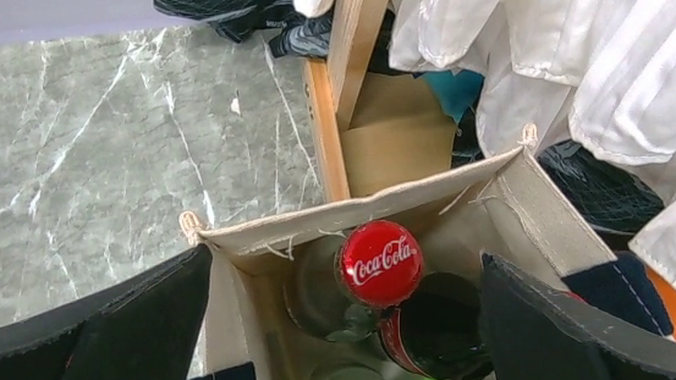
### Please identify whether the red cap seen at [382, 262] or the canvas bag seen at [499, 204] is closer to the gripper's fingertips.
red cap

### Based on the image, should the gripper go left or right to approach the wooden stand seen at [382, 128]?
right

### quick one: in the image, would the canvas bag seen at [499, 204] go down or up to get to the wooden stand seen at [382, 128]?
up

### Measured from the camera, is the canvas bag seen at [499, 204] closer or farther than the wooden stand seen at [382, 128]?
closer

